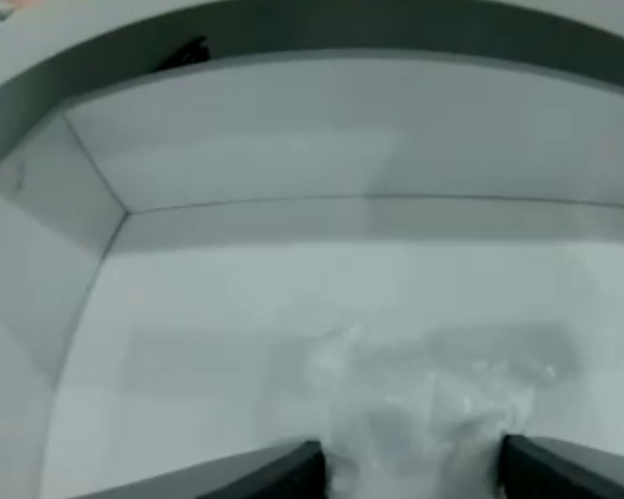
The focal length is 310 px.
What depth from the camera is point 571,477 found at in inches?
1.56

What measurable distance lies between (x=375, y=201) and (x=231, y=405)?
0.125 meters

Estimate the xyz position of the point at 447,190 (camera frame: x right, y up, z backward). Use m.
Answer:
(0.074, 0.035, -0.163)

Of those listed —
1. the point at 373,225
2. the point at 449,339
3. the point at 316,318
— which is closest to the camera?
the point at 449,339

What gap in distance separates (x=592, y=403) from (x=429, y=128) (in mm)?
147

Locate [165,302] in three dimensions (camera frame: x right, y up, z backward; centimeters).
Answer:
(-7.7, -2.5, -16.4)

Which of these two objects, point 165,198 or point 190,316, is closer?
point 190,316

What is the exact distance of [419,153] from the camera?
14.9 cm

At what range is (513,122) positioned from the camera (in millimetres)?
124

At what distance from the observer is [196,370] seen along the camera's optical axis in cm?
13.8

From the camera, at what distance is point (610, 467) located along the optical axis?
3.7cm

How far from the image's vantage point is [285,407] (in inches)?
4.69

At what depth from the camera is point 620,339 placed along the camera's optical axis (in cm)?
9.6

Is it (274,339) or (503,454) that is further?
(274,339)

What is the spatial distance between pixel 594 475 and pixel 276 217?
17.6 cm

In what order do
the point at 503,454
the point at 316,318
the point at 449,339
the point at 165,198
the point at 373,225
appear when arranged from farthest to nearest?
the point at 165,198 > the point at 373,225 > the point at 316,318 > the point at 449,339 > the point at 503,454

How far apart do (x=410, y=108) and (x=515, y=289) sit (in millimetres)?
99

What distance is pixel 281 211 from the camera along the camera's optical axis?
0.596 feet

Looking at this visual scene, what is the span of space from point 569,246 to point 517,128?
7.3 cm

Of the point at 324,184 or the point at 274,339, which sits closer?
the point at 274,339

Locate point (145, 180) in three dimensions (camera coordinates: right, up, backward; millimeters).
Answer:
(-98, 41, -187)

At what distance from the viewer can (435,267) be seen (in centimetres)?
14.2

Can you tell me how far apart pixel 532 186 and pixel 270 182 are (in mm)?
148
